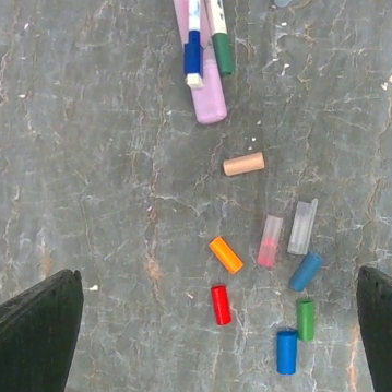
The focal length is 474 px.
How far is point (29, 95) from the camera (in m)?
0.407
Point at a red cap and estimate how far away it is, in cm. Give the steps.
Position in the image: (221, 303)
Opposite edges: (218, 286), (224, 324)
Span in pixels = √((224 - 218)² + (324 - 286)²) = 38 px
Actual span ≈ 3.1 cm
Depth = focal length × actual span / span in pixels = 474 × 3.1 / 38 = 38.7 cm
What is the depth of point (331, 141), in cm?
35.6
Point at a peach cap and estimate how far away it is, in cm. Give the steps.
Position in the image: (243, 163)
Opposite edges: (222, 168), (263, 160)
Span in pixels = √((263 - 222)² + (168 - 160)²) = 42 px
Actual span ≈ 3.2 cm
Depth = focal length × actual span / span in pixels = 474 × 3.2 / 42 = 36.1 cm
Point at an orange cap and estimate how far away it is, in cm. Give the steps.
Position in the image: (225, 253)
Opposite edges: (213, 239), (238, 270)
Span in pixels = √((238 - 213)² + (270 - 239)²) = 40 px
Actual span ≈ 3.2 cm
Depth = focal length × actual span / span in pixels = 474 × 3.2 / 40 = 37.9 cm
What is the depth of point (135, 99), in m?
0.387
